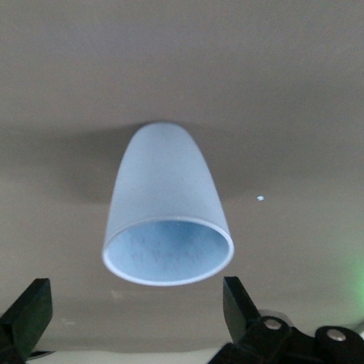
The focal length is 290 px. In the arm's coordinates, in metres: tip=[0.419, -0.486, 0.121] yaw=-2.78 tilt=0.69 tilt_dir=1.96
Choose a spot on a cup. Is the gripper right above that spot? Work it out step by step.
Cup: at (165, 216)
Going straight down, the gripper lands at: (140, 152)
Error right in the image ≈ 0.016 m
Error up in the image ≈ 0.037 m (measured parallel to the ground, though from here the point appears below the landing spot)
Image right, in the arm's axes = (cos(yaw), sin(yaw)) = (cos(-2.78), sin(-2.78)) = (-0.935, -0.354)
Image up, in the arm's axes = (-sin(yaw), cos(yaw)) = (0.354, -0.935)
Move = error right × image right + error up × image up = 0.016 × (-0.935, -0.354) + 0.037 × (0.354, -0.935) = (-0.002, -0.040) m
Goal = tip + move = (0.419, -0.486) + (-0.002, -0.040) = (0.417, -0.526) m
Distance to move = √((-0.002)² + (-0.040)²) = 0.040 m
Lined up (within 0.02 m)? 0.040 ≥ 0.02, so no
